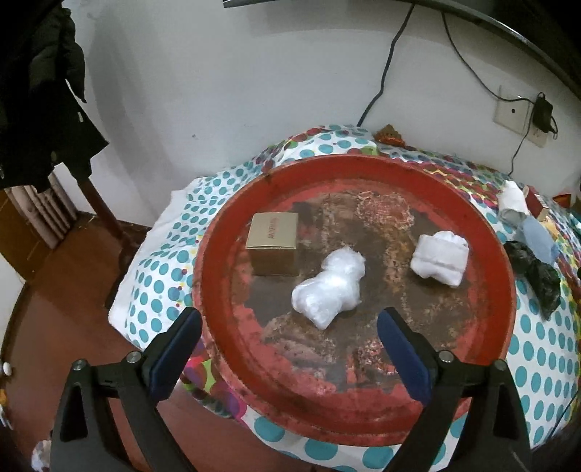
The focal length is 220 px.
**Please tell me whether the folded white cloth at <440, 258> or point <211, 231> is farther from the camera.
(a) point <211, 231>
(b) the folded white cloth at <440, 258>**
a

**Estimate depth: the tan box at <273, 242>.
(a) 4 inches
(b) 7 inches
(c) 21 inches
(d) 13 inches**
b

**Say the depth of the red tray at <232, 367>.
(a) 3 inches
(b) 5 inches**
b

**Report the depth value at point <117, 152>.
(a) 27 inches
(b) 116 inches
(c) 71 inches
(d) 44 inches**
a

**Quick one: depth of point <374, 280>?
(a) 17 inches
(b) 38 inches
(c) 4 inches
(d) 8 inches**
d

